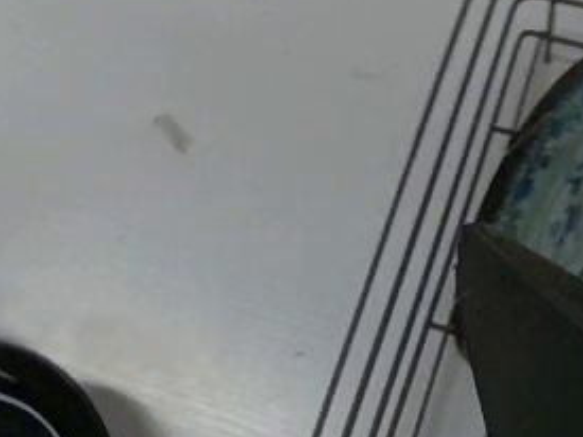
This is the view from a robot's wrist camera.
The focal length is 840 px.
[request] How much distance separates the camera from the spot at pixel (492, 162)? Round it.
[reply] Its depth is about 0.45 metres.
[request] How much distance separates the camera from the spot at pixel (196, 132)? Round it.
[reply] Its depth is about 0.49 metres.
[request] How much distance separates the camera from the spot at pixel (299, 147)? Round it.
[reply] Its depth is about 0.47 metres.
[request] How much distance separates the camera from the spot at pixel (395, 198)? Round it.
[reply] Its depth is about 0.45 metres.
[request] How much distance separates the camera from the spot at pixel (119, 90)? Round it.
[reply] Its depth is about 0.50 metres.
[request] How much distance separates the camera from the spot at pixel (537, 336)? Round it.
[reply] Its depth is about 0.11 metres.
